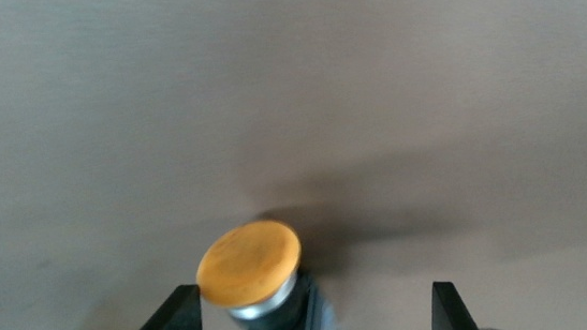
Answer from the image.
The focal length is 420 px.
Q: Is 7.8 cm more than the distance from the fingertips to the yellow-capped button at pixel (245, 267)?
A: yes
